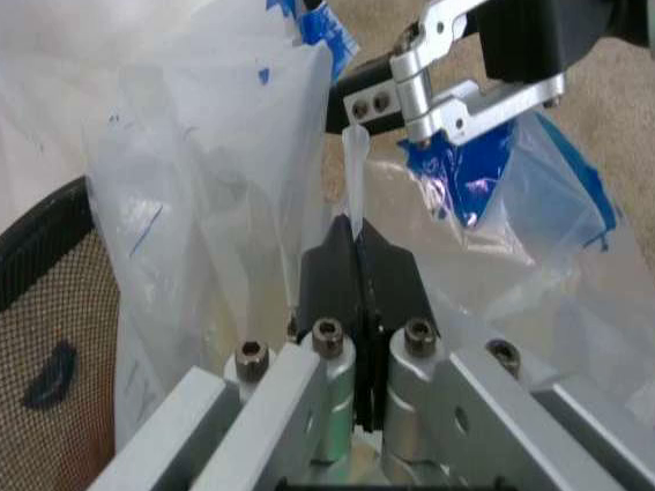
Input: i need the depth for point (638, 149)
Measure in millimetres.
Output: Roughly 569 mm
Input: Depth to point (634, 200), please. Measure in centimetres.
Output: Roughly 53.0 cm
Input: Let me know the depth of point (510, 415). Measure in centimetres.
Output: Roughly 6.6 cm
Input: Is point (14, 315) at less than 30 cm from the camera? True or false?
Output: False
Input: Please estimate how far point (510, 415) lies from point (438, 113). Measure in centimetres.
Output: Roughly 9.7 cm
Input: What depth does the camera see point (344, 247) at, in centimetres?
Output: Roughly 11.8 cm
